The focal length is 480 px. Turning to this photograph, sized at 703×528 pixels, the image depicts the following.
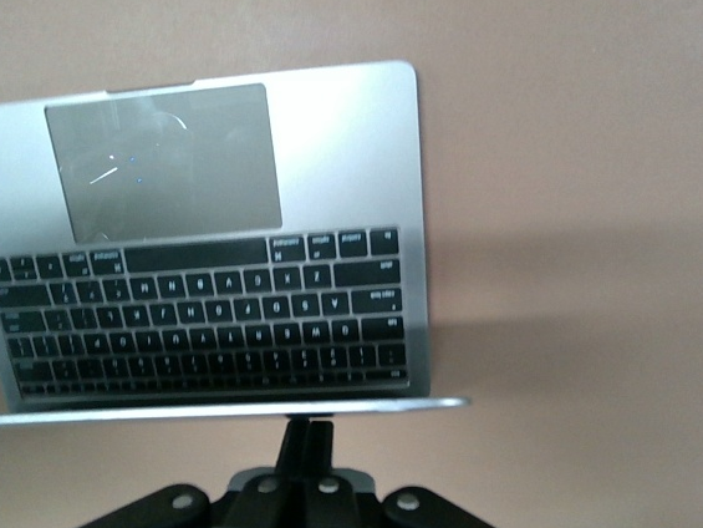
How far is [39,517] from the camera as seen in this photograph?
0.371 meters

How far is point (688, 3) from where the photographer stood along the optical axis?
0.259m

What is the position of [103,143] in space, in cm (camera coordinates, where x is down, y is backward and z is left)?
(-7.2, -28.7, 14.9)

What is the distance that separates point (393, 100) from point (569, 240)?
0.135m

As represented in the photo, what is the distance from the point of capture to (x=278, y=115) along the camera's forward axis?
27.7 centimetres

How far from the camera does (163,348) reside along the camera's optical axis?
317 millimetres

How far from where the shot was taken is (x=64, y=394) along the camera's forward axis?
1.090 ft

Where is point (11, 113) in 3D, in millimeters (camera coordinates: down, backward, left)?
(-91, -288, 206)

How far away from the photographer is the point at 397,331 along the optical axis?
30.5 cm

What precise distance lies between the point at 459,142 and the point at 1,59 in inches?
10.94

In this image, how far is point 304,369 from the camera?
1.032ft

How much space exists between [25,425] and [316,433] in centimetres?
31.7

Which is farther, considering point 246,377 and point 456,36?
point 246,377

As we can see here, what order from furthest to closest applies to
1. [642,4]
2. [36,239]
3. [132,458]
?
[132,458], [36,239], [642,4]

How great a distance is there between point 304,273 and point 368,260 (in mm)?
41

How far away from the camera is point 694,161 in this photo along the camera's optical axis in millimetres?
277

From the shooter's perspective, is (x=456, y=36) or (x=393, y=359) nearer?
(x=456, y=36)

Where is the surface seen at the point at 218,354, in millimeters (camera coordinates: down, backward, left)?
(60, -316, 88)

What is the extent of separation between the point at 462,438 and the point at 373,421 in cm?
6.2

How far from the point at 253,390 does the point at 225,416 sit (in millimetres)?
34

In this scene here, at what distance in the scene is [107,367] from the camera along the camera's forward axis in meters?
0.324

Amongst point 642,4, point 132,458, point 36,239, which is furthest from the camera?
point 132,458

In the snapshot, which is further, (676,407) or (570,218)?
(676,407)
